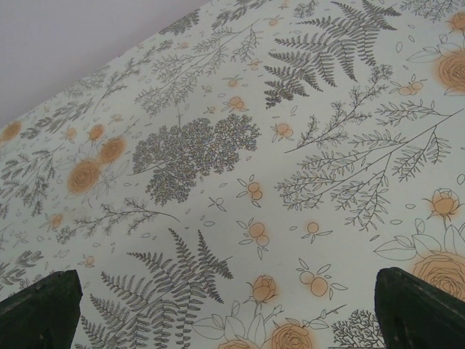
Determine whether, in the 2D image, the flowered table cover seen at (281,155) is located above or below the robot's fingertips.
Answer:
Above
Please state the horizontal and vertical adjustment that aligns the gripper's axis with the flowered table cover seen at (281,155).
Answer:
0.048m to the right, 0.029m down
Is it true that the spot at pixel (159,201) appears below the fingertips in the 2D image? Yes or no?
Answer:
No
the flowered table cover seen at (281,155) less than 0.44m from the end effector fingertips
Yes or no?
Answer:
Yes
